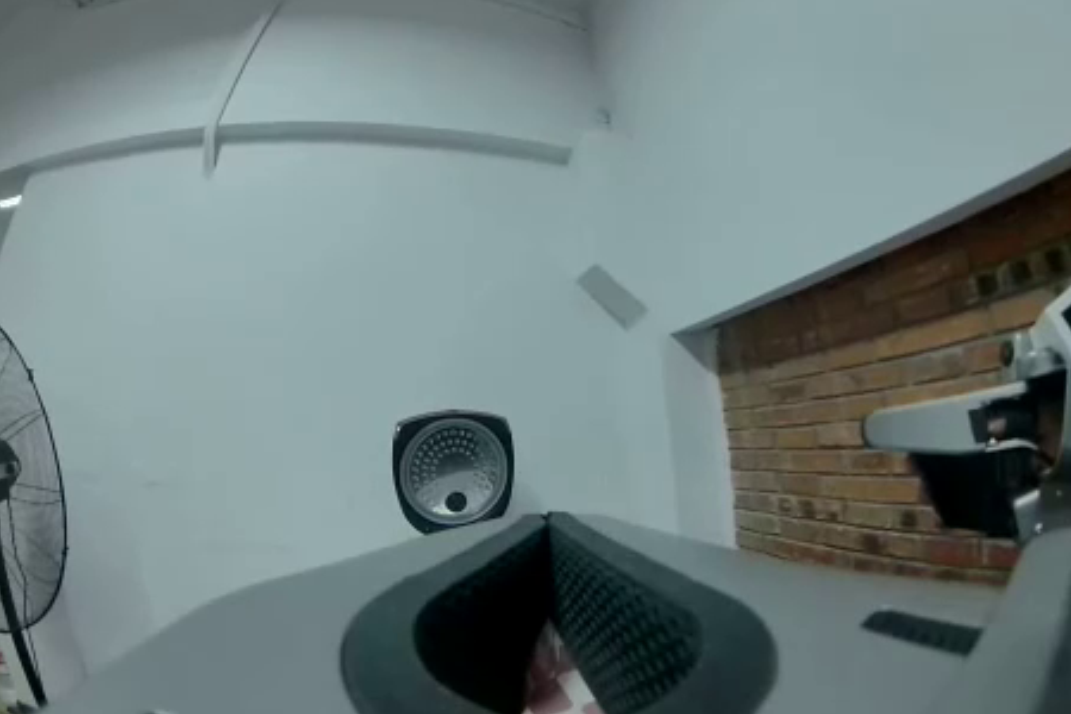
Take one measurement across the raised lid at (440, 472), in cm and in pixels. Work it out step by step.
Real span ≈ 25.6 cm
Edges: (393, 472), (512, 472)
Span in the image = 512 − 393 = 119 px
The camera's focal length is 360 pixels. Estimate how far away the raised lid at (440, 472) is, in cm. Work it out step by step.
Distance from the camera = focal length × real span / span in the image = 360 × 25.6 / 119 = 77.4 cm
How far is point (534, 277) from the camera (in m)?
1.103
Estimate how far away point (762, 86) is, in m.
0.648
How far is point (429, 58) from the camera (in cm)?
109.0
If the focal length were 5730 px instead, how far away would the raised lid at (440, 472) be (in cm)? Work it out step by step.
Distance from the camera = focal length × real span / span in the image = 5730 × 25.6 / 119 = 1232.7 cm
